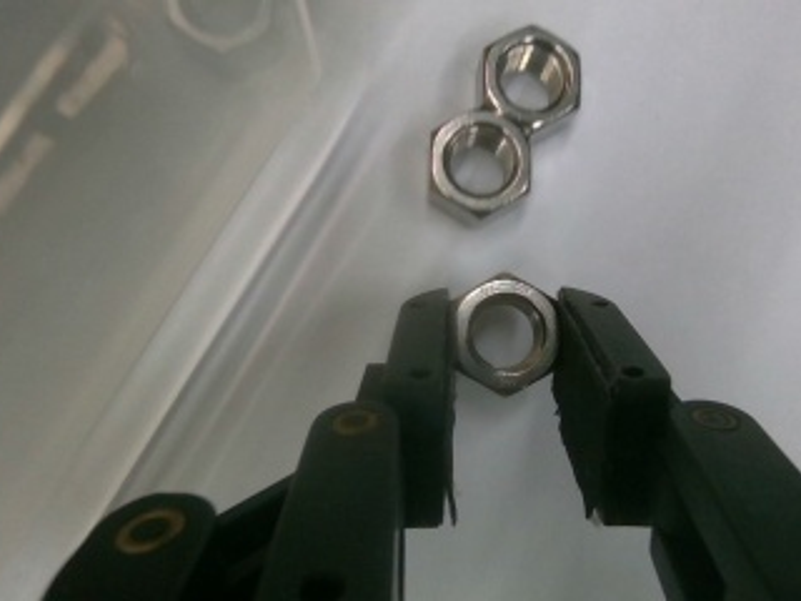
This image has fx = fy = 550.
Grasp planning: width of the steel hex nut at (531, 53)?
roughly 2.2 cm
